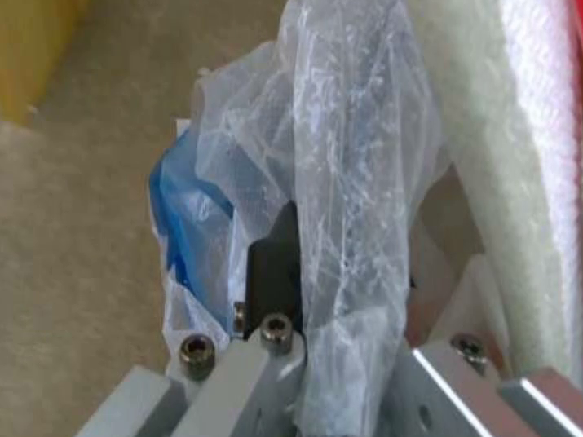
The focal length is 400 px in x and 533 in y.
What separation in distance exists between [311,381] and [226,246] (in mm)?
68

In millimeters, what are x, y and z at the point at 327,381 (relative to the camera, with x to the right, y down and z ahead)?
(8, 29, 93)

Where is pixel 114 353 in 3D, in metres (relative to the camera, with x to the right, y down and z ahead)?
(-0.183, 0.105, 0.397)

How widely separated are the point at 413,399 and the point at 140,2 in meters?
0.584

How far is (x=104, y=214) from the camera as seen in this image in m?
0.440

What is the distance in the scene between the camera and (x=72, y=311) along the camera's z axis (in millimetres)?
397

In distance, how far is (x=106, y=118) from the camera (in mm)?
479

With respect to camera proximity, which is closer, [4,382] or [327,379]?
[327,379]

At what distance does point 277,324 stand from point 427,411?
0.036 meters

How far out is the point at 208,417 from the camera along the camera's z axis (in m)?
0.071

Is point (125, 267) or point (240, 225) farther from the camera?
point (125, 267)

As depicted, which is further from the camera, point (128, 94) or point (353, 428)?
point (128, 94)

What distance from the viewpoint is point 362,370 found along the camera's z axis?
92 millimetres

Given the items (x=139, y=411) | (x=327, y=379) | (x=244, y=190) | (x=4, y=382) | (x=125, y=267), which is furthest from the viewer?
(x=125, y=267)

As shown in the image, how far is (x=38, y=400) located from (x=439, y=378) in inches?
15.93

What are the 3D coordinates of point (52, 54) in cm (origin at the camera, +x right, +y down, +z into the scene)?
(-28.3, -14.6, 45.6)

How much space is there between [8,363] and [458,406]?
0.426 metres

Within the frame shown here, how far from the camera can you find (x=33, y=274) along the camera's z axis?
0.396 m

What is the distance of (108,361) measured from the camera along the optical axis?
1.287 ft

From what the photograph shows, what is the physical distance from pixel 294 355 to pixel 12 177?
1.489 ft

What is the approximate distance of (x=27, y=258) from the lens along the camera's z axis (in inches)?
15.71

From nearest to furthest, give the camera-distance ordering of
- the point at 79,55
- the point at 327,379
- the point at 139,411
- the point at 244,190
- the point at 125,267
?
the point at 139,411, the point at 327,379, the point at 244,190, the point at 125,267, the point at 79,55

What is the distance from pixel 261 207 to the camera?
0.142 m
